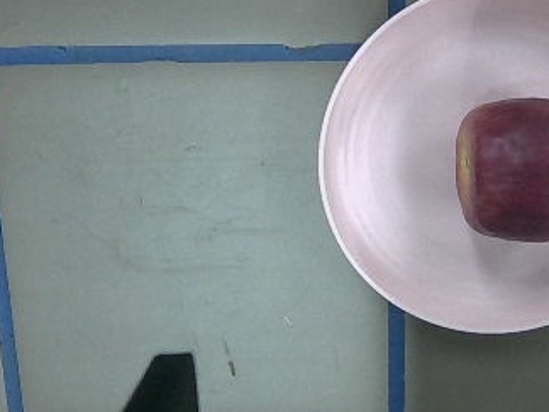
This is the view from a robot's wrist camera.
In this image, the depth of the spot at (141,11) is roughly 45.2 centimeters.
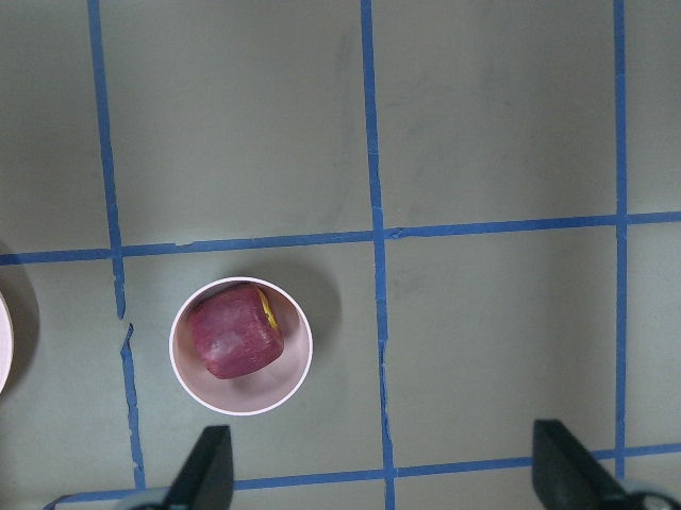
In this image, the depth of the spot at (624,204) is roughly 47.4 centimeters.
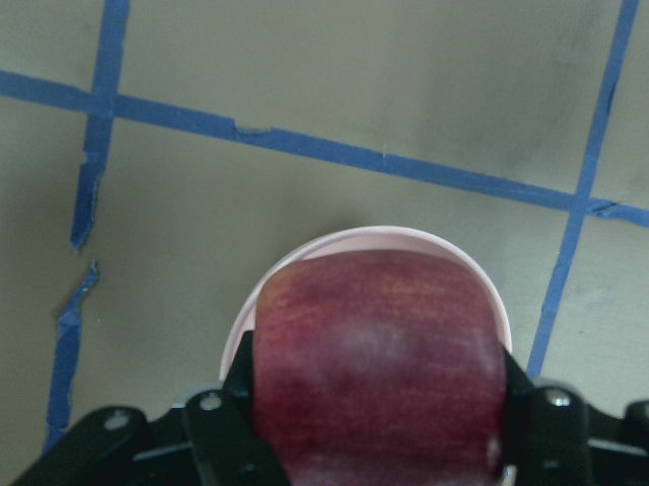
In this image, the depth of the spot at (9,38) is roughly 18.7 centimeters.
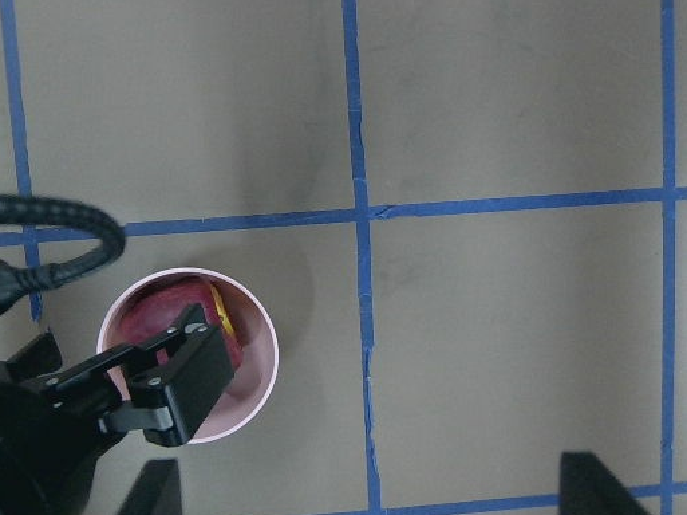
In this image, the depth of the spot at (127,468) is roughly 47.3 centimeters.
